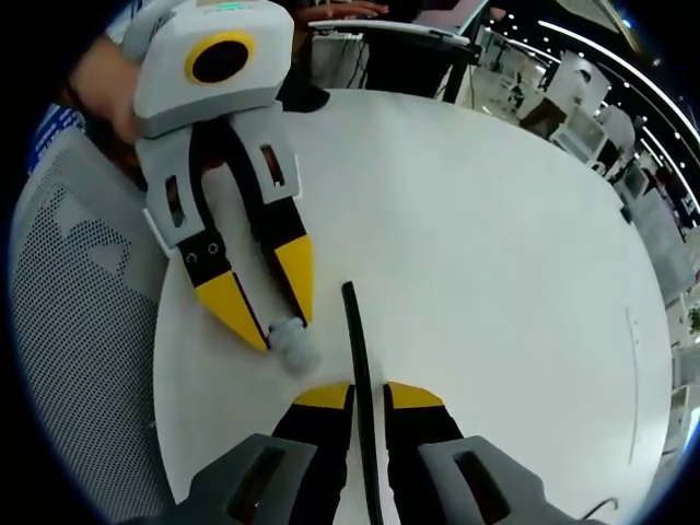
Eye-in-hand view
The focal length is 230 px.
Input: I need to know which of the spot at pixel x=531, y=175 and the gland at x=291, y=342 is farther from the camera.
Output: the spot at pixel x=531, y=175
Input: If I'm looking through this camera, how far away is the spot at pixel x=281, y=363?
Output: 123 millimetres
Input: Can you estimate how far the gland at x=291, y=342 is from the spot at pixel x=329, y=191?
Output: 127 millimetres
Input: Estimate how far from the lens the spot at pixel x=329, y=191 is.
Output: 188 millimetres
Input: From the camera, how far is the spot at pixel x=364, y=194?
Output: 191 millimetres
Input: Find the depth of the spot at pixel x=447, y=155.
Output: 239 millimetres
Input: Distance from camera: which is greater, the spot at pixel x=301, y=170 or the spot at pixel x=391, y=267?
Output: the spot at pixel x=301, y=170
